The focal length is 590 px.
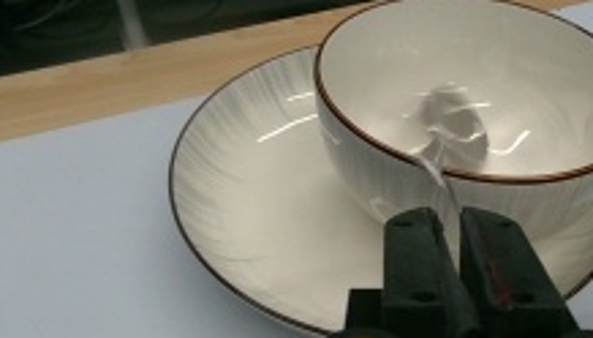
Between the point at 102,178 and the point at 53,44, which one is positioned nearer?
the point at 102,178

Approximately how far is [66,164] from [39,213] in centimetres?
3.2

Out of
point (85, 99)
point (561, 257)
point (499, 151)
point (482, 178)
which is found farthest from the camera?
point (85, 99)

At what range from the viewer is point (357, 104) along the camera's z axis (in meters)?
0.232

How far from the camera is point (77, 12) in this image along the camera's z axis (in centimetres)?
189.8

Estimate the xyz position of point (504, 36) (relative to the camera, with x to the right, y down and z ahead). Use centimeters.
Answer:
(8.5, -5.4, 23.7)

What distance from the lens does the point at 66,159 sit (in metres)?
0.298

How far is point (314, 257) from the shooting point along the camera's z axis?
9.07 inches

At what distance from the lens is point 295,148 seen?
27.7cm

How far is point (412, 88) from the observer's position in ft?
0.797

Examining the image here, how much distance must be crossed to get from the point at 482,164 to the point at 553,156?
2.7 cm

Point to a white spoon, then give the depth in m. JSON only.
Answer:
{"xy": [452, 118], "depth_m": 0.233}

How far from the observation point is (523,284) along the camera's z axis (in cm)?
7.8

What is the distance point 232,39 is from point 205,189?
0.659 feet

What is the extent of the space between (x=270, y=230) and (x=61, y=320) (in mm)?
83

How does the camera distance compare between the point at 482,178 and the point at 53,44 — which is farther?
the point at 53,44

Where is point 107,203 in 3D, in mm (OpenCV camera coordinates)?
(-81, 16, 274)

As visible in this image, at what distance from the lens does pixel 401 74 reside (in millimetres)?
242
